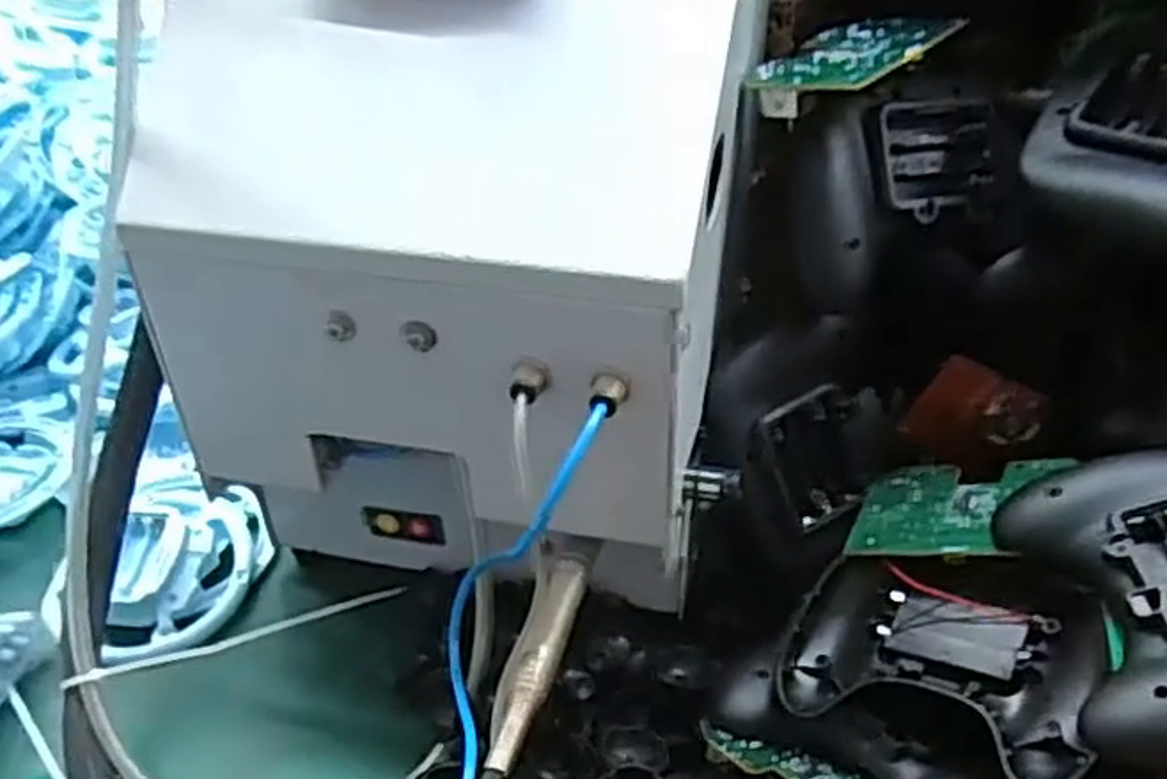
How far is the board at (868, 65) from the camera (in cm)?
41.5
